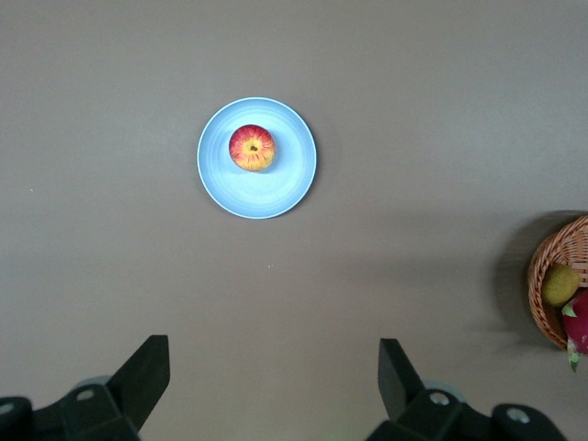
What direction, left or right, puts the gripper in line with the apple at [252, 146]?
left

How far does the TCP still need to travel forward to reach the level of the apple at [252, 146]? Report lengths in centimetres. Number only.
39.9

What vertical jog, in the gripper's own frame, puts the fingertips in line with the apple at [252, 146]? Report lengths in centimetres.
up by 14.8

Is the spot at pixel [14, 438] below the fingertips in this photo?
yes

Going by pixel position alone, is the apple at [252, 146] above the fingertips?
yes

